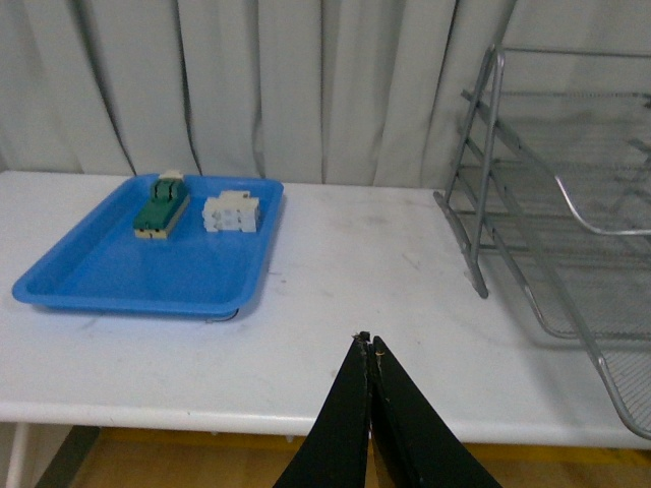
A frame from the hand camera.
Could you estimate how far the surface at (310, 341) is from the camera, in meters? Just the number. 0.430
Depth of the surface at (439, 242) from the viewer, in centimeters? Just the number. 59.3
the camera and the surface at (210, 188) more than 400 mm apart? yes
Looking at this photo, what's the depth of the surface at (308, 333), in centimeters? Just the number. 43.8
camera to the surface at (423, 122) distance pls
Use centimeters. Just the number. 64.1
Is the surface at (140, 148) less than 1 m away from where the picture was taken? yes
